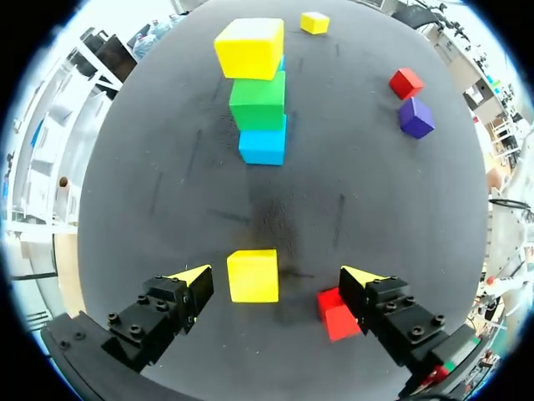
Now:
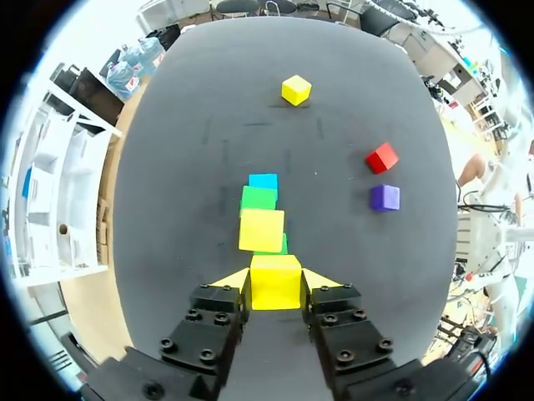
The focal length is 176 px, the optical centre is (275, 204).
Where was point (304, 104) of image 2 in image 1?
[322, 34]
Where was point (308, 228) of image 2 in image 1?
[318, 123]
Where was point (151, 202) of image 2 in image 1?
[143, 99]
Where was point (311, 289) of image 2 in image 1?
on the gripper
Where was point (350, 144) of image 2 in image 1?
[369, 68]
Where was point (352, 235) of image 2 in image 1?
[378, 148]
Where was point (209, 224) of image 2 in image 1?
[194, 109]
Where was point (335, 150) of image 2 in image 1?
[352, 67]
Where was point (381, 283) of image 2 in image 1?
[417, 235]
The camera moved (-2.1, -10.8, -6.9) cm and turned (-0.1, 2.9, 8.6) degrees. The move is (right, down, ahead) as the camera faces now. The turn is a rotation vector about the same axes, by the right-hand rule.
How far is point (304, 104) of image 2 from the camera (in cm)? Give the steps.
Same point in image 1: (322, 34)
Lens distortion: too large to triangulate
Estimated depth ~ 23.4 cm
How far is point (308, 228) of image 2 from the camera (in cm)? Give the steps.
Same point in image 1: (318, 123)
Lens distortion: too large to triangulate
Estimated depth ~ 21.5 cm
